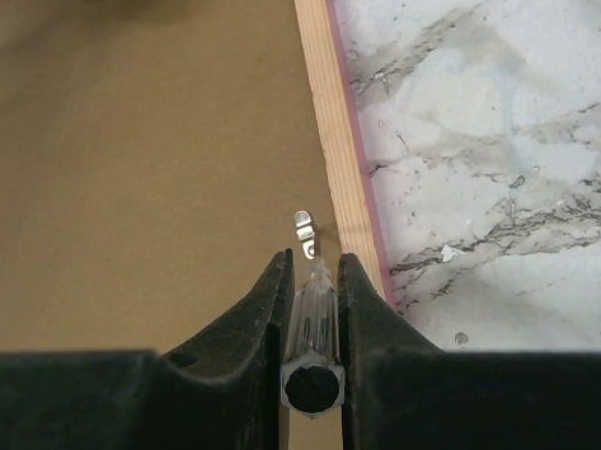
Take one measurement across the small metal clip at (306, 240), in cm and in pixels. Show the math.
Real span ≈ 2.2 cm
Endpoints: (303, 212), (309, 258)
Apparent span = sqrt((309 - 303)^2 + (258 - 212)^2) = 46 px
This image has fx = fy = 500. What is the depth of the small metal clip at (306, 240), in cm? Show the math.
Depth = focal length * real span / apparent span = 500 * 2.2 / 46 = 23.9 cm
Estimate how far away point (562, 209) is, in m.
0.214
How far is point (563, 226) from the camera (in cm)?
21.3
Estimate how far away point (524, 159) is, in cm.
22.1
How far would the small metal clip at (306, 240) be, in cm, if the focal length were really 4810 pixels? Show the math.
Depth = focal length * real span / apparent span = 4810 * 2.2 / 46 = 230.0 cm
